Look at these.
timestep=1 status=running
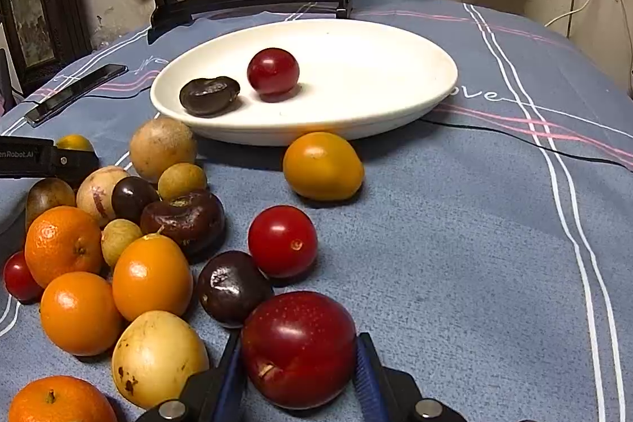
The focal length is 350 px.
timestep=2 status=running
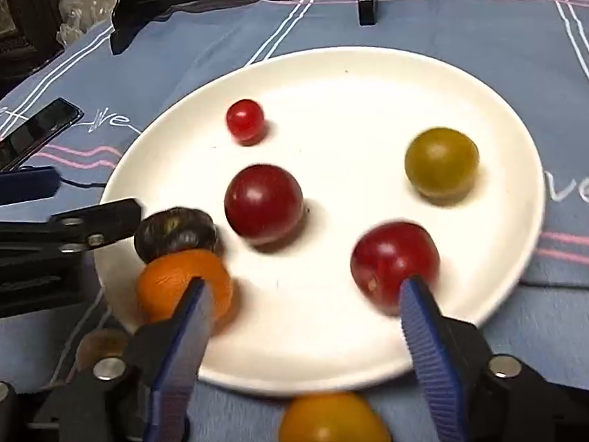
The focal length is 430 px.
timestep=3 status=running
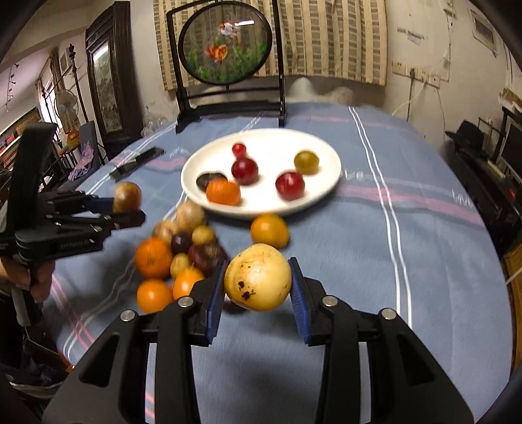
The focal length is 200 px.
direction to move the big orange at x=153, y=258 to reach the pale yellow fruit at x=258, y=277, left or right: right
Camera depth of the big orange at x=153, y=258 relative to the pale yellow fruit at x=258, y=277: farther.
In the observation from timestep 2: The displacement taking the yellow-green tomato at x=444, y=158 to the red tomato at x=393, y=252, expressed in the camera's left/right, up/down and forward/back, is 3 cm to the left, 4 cm down and 4 cm back.
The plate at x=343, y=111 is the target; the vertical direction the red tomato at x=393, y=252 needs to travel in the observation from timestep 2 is up.
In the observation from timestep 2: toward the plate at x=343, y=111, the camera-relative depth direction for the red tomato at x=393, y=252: farther
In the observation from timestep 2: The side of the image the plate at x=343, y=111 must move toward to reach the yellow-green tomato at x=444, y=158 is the right.
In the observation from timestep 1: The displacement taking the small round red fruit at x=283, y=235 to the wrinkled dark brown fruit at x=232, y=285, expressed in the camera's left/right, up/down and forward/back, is 2 cm to the left, 2 cm down and 1 cm back.
